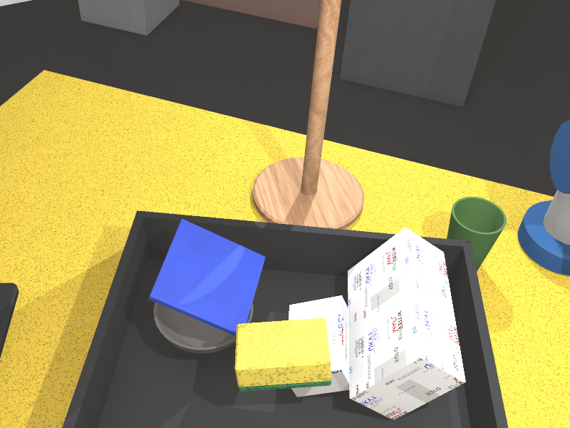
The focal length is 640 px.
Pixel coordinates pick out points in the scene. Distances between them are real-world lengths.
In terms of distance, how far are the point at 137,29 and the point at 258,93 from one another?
62.4 centimetres

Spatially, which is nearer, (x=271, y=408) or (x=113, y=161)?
(x=271, y=408)

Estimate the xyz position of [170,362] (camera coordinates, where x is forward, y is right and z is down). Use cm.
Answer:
(69.5, -12.5, 16.2)

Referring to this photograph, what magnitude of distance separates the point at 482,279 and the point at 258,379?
14.02 inches

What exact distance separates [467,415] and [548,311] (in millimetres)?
198

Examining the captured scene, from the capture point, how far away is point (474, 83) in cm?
242.9

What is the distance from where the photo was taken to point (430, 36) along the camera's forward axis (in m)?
2.166

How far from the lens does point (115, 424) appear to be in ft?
2.099

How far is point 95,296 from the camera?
75.8 centimetres

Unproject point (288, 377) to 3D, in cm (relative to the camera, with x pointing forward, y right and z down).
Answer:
(60.9, 0.4, 15.6)

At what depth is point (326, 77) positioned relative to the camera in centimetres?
76.1

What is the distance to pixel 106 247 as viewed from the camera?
81.6 cm

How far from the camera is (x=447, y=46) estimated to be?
2172 millimetres

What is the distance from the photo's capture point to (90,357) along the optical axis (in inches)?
24.07

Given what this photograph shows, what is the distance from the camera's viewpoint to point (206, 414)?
2.145 ft

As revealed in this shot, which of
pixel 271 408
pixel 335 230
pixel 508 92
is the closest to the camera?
pixel 271 408

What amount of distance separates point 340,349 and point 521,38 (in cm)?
244.6

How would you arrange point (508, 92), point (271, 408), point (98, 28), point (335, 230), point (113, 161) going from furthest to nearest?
point (98, 28)
point (508, 92)
point (113, 161)
point (335, 230)
point (271, 408)

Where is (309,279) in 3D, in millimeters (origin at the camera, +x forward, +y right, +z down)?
(794, 31, 81)

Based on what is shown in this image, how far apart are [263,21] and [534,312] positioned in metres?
2.155

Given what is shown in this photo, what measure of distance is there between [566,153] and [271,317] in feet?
1.326

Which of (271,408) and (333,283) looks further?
(333,283)

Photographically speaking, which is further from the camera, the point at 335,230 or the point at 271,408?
the point at 335,230
